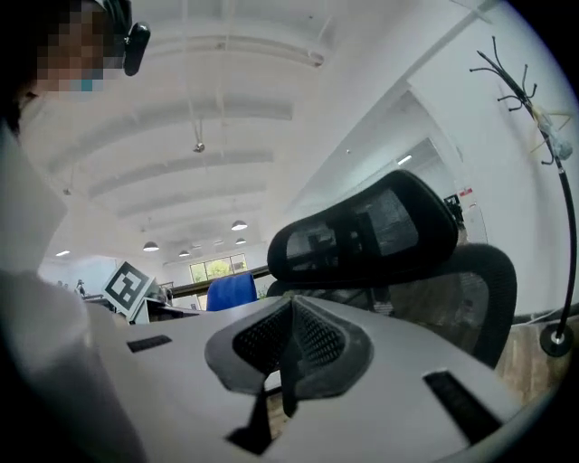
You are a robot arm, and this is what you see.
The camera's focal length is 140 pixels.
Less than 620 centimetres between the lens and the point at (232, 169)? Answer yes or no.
Yes
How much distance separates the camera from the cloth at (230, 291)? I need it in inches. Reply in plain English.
The estimated depth of the cloth at (230, 291) from the camera is 7.5 inches.
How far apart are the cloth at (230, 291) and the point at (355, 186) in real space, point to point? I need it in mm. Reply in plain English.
The distance from the cloth at (230, 291) to the point at (355, 186) is 4253 millimetres.
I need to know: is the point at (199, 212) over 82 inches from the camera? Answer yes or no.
Yes
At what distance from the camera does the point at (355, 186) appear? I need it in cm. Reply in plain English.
Relative to the camera, the point at (355, 186) sits at a depth of 373.3 centimetres.
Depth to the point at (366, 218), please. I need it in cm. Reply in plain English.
From where the picture was taken, the point at (366, 218) is about 22.8 centimetres away.
